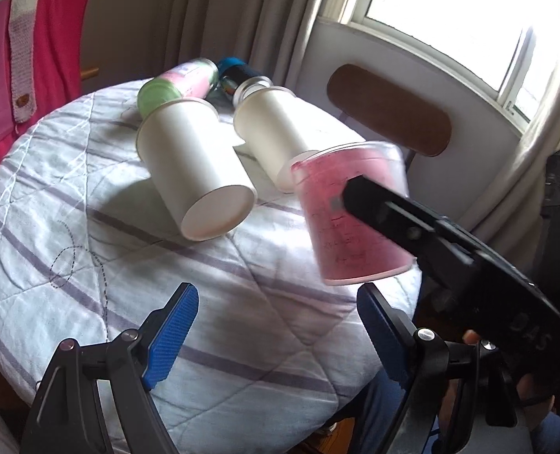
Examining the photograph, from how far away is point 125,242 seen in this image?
0.455 ft

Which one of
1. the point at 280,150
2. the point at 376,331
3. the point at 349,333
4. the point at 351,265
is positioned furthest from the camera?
the point at 280,150

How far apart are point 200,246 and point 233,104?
235mm

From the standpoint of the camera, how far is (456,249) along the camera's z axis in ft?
0.202

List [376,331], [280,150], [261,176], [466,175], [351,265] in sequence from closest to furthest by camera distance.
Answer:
1. [376,331]
2. [351,265]
3. [280,150]
4. [261,176]
5. [466,175]

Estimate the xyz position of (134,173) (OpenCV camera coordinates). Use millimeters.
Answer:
(-128, -47, 183)

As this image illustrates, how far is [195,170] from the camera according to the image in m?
0.127

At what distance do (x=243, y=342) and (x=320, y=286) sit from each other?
63 millimetres

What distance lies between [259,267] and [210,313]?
4.4cm

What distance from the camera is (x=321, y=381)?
0.116m

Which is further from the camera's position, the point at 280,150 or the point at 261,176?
the point at 261,176

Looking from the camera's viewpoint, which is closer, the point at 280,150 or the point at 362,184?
the point at 362,184

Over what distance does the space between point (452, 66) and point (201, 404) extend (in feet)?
3.618

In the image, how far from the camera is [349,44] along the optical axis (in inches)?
25.74

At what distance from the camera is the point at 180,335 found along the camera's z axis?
90 mm

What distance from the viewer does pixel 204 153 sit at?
134 millimetres

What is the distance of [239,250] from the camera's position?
16.0cm

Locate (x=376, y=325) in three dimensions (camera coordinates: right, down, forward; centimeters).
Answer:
(4.0, 4.1, 9.0)

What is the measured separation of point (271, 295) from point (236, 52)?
0.955 meters

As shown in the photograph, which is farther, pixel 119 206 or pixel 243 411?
pixel 119 206

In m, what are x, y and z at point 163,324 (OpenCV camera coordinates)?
(-0.043, 0.037, 0.078)

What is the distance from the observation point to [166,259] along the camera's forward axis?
0.140 m

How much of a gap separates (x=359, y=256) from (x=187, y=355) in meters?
0.101
